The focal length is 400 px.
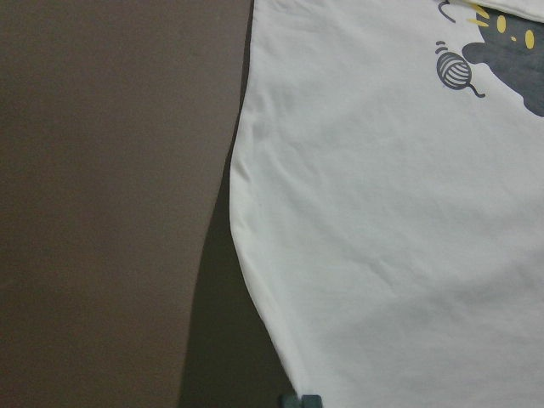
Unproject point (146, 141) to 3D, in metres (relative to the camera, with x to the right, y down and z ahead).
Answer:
(-0.072, -0.037, 0.226)

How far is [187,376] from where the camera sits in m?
0.203

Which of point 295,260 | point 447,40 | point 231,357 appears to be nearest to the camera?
point 231,357

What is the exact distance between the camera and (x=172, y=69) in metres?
0.241

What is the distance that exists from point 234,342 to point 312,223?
3.25 inches

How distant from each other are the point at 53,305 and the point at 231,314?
8.9 centimetres

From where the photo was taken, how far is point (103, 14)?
9.29 inches

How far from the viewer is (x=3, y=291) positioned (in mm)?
190

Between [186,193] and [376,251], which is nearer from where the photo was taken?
[186,193]

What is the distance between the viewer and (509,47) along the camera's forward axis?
1.083 feet

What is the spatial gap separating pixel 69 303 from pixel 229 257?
0.084 metres

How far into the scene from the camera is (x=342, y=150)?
0.260 m

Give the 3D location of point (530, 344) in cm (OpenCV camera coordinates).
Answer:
(17.4, 9.3, 26.5)

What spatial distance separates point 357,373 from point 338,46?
0.706ft

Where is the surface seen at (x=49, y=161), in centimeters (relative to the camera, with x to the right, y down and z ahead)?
(-11.8, -2.3, 20.9)

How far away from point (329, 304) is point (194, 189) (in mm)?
104

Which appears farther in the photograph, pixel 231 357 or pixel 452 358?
pixel 452 358

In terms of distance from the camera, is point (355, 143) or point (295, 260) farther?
point (355, 143)

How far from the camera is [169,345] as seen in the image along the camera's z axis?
0.672 feet

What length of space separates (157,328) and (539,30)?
0.395 m

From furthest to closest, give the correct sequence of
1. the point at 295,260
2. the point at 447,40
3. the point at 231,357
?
the point at 447,40 → the point at 295,260 → the point at 231,357

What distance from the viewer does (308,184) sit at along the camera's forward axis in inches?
9.74

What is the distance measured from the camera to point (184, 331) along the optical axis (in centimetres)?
20.8
